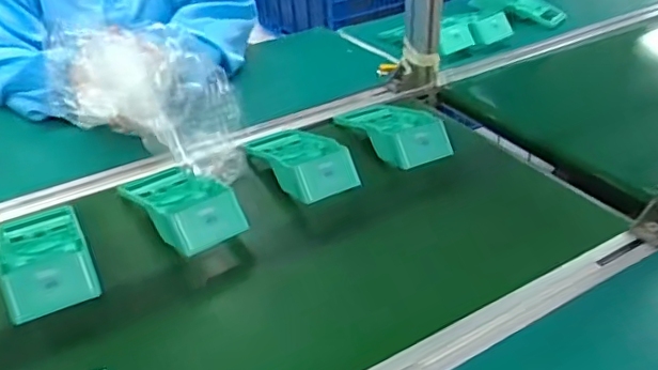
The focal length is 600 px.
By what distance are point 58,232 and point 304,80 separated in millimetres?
688

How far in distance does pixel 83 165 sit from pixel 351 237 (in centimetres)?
51.8

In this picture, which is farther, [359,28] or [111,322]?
[359,28]

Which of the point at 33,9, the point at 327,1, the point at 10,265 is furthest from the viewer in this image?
the point at 327,1

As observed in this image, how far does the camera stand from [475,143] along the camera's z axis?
794mm

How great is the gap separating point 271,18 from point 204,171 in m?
2.060

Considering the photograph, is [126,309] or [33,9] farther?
[33,9]

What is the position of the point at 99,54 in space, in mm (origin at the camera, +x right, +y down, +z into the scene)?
(-286, -163, 752)

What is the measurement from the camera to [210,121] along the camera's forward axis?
0.774m

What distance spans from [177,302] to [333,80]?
26.67 inches

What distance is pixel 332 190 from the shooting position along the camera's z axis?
0.705m

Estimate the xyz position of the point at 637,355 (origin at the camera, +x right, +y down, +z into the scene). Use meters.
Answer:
(0.363, 0.201, 0.710)

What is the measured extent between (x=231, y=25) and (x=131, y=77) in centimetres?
34.2

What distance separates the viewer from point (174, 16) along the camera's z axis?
106.3cm

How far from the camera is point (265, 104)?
128.5cm

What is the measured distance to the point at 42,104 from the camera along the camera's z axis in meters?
0.922

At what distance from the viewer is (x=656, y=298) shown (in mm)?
653

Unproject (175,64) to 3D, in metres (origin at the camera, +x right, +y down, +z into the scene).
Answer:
(-0.192, -0.151, 0.754)

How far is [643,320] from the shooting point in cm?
67.7

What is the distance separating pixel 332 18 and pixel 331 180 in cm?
157.7

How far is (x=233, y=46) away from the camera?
106.5 centimetres

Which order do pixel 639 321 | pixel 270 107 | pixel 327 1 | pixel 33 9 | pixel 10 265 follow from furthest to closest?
pixel 327 1 → pixel 270 107 → pixel 33 9 → pixel 639 321 → pixel 10 265

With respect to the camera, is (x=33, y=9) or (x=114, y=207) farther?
(x=33, y=9)
